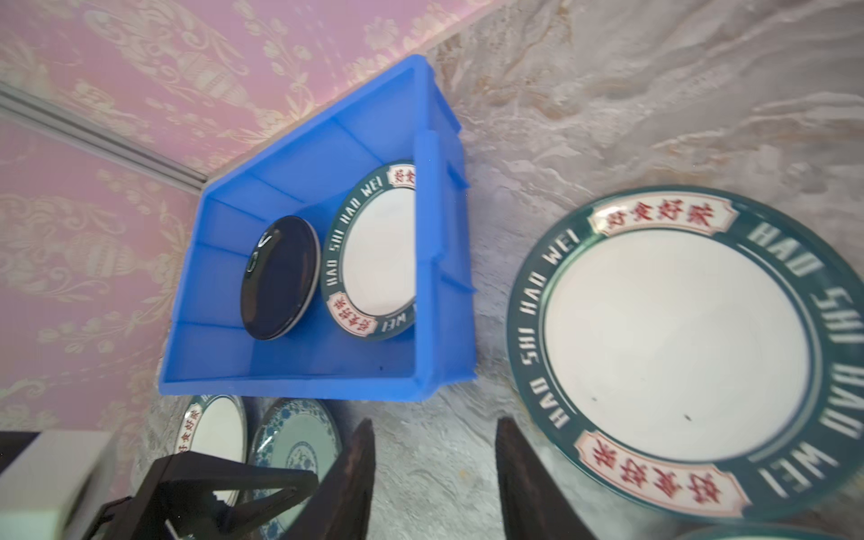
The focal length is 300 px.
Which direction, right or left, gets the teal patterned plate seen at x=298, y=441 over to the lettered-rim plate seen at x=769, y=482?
right
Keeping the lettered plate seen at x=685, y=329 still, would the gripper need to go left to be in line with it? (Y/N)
N
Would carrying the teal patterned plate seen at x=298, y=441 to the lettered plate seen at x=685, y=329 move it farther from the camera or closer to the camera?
closer
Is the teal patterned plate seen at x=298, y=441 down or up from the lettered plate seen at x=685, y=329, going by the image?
down
